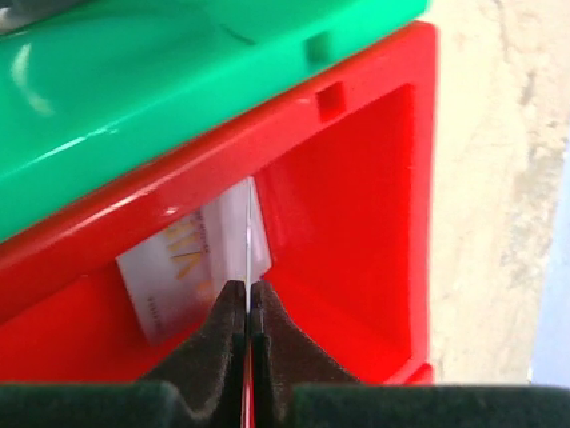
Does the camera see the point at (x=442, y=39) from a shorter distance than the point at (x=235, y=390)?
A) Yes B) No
B

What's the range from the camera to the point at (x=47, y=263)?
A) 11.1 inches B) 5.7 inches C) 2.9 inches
C

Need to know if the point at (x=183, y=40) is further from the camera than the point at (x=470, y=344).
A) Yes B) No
B

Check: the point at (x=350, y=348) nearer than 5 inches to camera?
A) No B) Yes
A

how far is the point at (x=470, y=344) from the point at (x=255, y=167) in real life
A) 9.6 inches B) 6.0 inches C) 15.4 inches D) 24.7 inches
C

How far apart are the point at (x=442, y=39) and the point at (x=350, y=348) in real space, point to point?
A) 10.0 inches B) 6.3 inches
B

